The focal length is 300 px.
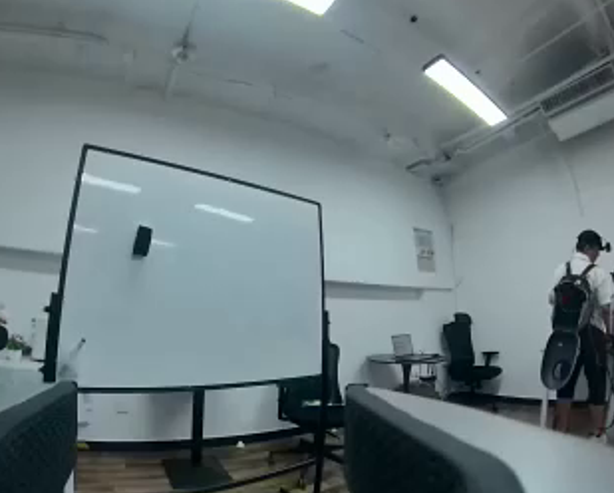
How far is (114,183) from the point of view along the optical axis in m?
0.992

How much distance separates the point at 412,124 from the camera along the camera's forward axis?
3.891 m

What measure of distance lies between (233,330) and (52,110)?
99.73 inches

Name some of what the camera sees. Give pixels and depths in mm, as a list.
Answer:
- whiteboard [197, 273]: 1170 mm

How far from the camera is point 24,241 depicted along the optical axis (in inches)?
62.37

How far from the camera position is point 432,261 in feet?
14.710

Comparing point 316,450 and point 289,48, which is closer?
point 316,450

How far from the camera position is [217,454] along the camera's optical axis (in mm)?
2167

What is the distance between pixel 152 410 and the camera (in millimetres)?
2066

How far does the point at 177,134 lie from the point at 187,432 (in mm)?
2760

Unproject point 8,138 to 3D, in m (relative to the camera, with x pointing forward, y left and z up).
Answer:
(1.575, 2.397, 0.956)

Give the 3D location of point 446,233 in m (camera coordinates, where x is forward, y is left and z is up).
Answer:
(4.863, -2.196, 0.193)

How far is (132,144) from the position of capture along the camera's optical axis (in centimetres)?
225.4

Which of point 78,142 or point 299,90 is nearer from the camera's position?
point 78,142

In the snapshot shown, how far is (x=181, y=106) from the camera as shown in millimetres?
2623

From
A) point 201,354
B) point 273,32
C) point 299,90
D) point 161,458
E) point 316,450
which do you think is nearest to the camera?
point 201,354

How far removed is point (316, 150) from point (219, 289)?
2713 millimetres

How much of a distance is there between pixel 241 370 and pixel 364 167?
333.0 cm
